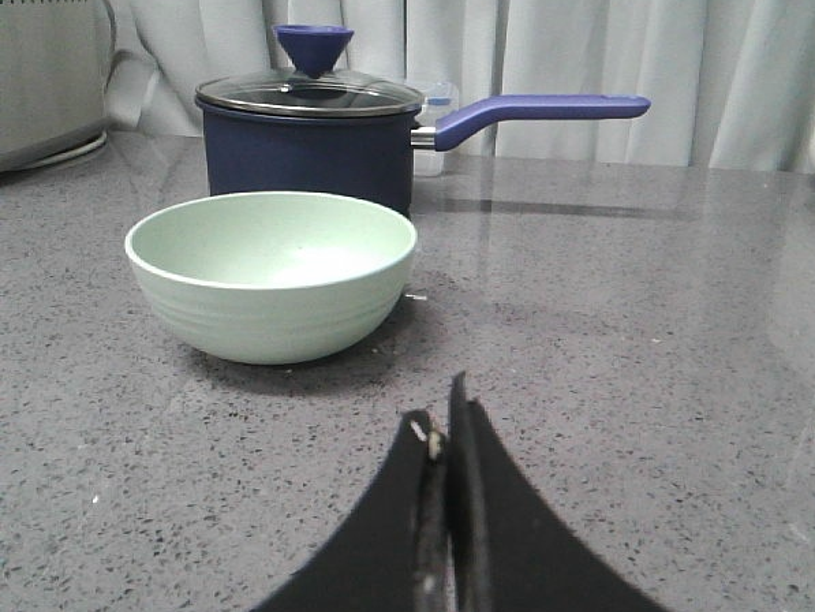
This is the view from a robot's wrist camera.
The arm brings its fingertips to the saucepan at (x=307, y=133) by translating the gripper 88 millimeters left, 3 millimeters up and 350 millimeters forward.
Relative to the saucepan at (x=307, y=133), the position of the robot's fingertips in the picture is lower.
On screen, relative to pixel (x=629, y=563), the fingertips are higher.
